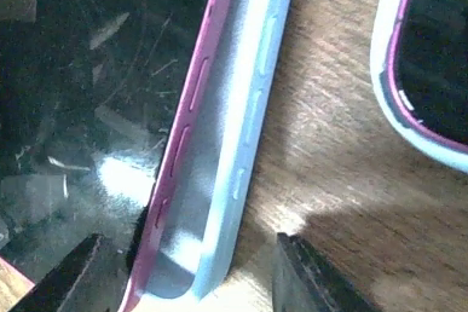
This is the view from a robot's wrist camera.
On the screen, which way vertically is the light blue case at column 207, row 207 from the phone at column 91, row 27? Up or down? down
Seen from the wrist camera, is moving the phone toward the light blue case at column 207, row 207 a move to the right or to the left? right
